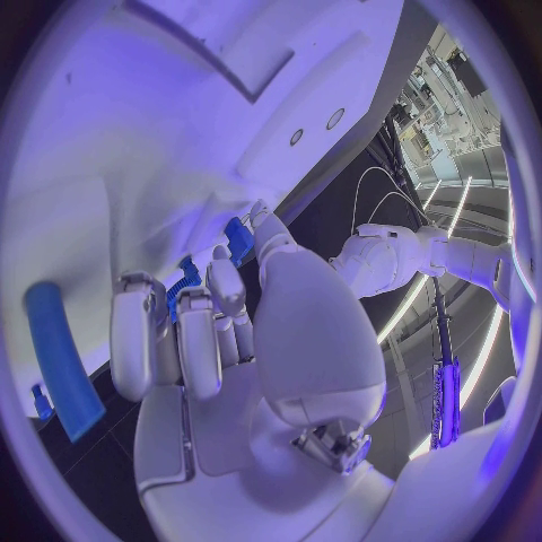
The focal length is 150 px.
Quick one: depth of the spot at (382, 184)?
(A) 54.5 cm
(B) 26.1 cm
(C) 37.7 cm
(A) 54.5 cm
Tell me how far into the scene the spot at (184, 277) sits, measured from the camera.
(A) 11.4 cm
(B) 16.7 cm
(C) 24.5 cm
(B) 16.7 cm
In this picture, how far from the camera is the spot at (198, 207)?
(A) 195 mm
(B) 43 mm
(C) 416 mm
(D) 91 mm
(D) 91 mm
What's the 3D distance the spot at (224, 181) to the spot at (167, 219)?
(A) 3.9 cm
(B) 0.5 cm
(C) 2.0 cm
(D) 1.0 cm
(A) 3.9 cm
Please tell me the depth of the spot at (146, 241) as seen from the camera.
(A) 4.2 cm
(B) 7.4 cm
(B) 7.4 cm
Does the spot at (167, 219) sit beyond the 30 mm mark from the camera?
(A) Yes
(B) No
(A) Yes
